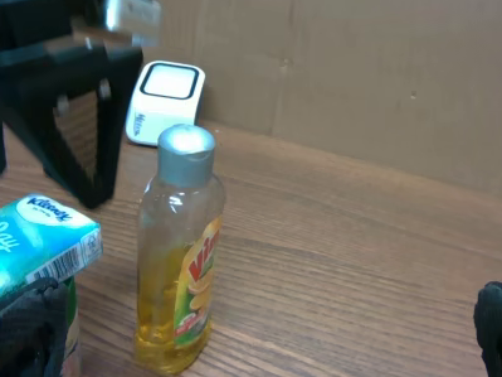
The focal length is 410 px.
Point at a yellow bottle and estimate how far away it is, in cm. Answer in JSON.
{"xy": [185, 194], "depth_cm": 22.3}
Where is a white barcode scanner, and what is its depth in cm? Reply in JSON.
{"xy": [167, 90], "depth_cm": 56.0}
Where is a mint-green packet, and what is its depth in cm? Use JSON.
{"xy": [30, 241], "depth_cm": 17.5}
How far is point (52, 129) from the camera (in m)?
0.16
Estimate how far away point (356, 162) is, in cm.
62.7
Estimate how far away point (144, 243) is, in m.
0.23
